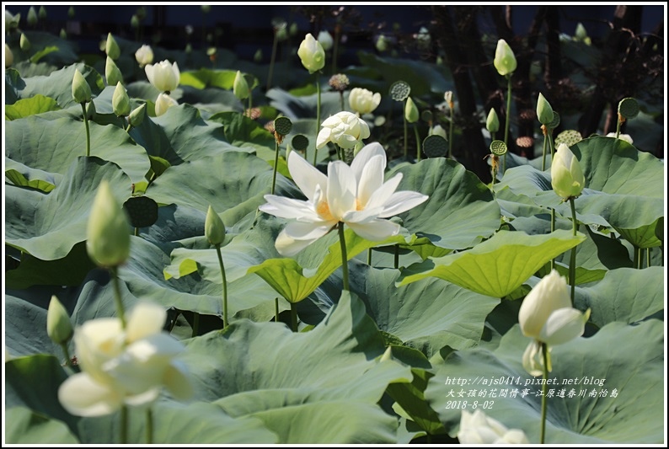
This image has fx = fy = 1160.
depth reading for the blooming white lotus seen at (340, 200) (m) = 1.5
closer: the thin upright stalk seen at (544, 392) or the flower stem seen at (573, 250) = thin upright stalk
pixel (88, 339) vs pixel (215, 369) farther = pixel (215, 369)
